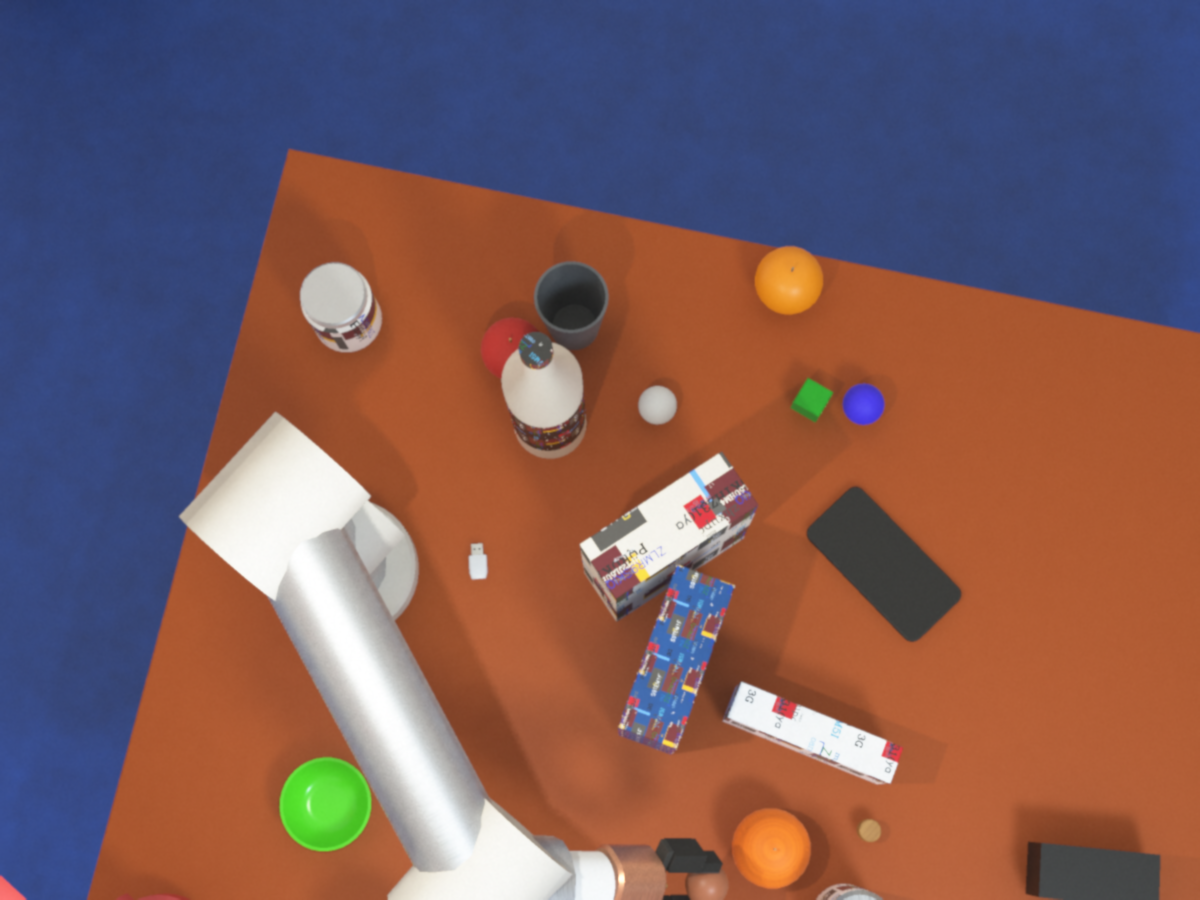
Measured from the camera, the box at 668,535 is 1.55 m away.
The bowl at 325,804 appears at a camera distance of 1.70 m.
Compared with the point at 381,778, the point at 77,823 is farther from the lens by 1.12 m.
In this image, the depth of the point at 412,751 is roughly 1.38 m.
